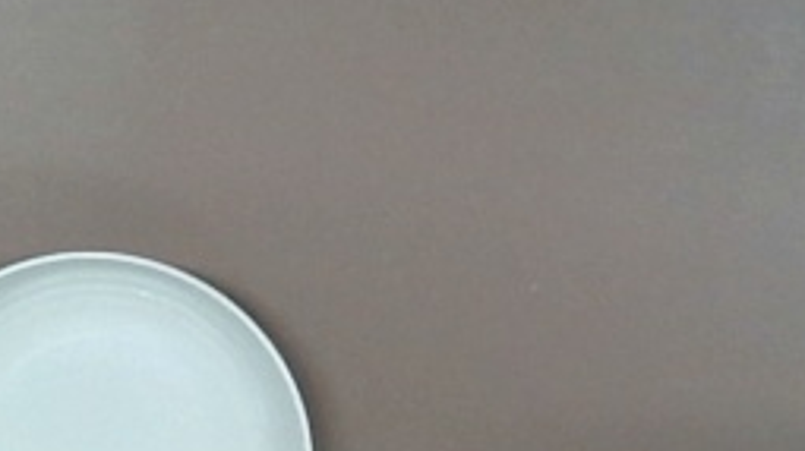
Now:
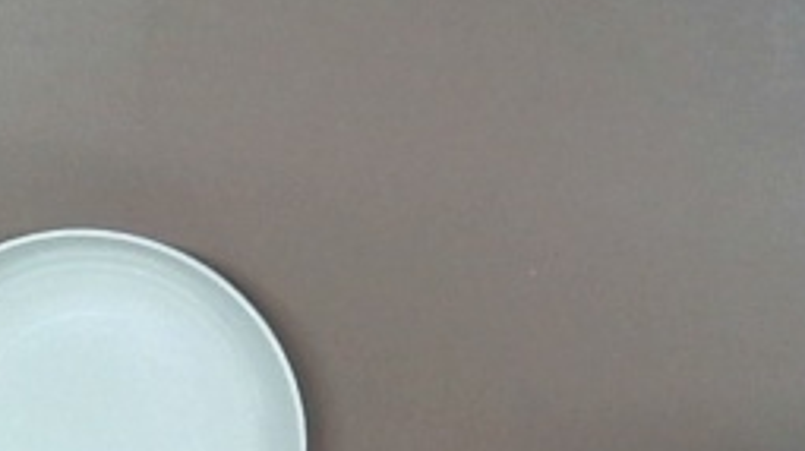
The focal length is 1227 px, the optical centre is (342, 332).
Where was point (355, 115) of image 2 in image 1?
[354, 133]
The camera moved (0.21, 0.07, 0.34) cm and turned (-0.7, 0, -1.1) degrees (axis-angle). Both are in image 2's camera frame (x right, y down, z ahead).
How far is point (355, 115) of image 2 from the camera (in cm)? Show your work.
In image 1: (354, 133)
Lens distortion: small
With the camera's turn undone = (354, 133) rotated by (0.7, 0, 1.1) degrees = (358, 118)
Disparity in x = 358 − 355 = 3 px, too small to triangulate
Depth by eye ≈ 55.4 cm
